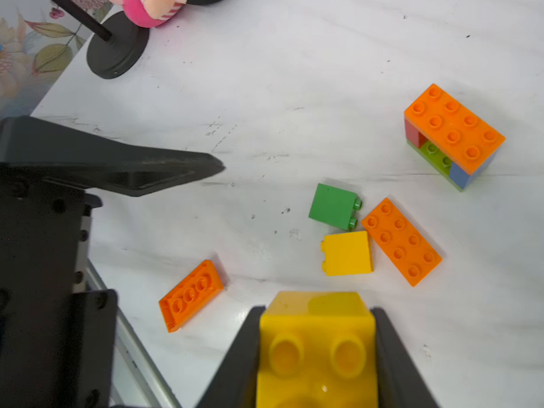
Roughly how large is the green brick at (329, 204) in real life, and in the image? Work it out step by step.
True size ≈ 3.8 cm
Edges: (313, 200), (353, 212)
Size in the image = √((353 - 313)² + (212 - 200)²) = 42 px
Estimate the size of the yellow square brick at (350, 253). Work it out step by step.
True size ≈ 3.8 cm
Edges: (325, 257), (370, 251)
Size in the image = √((370 - 325)² + (257 - 251)²) = 45 px
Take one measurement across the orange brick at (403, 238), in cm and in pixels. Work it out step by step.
True size ≈ 3.1 cm
Edges: (386, 254), (415, 228)
Size in the image = √((415 - 386)² + (254 - 228)²) = 39 px
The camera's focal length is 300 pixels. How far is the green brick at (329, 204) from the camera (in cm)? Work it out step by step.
Distance from the camera = focal length × true size / size in the image = 300 × 3.8 / 42 = 27.1 cm
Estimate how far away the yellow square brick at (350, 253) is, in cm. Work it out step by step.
Distance from the camera = focal length × true size / size in the image = 300 × 3.8 / 45 = 25.3 cm
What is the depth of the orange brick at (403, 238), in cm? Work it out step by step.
Distance from the camera = focal length × true size / size in the image = 300 × 3.1 / 39 = 23.8 cm
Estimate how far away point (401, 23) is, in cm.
32.1
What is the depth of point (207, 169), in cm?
12.8
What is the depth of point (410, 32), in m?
0.314
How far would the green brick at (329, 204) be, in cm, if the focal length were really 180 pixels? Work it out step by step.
Distance from the camera = focal length × true size / size in the image = 180 × 3.8 / 42 = 16.3 cm
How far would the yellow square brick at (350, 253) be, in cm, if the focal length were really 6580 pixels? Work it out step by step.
Distance from the camera = focal length × true size / size in the image = 6580 × 3.8 / 45 = 555.6 cm
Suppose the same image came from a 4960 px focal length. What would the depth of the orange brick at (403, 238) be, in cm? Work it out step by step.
Distance from the camera = focal length × true size / size in the image = 4960 × 3.1 / 39 = 394.3 cm
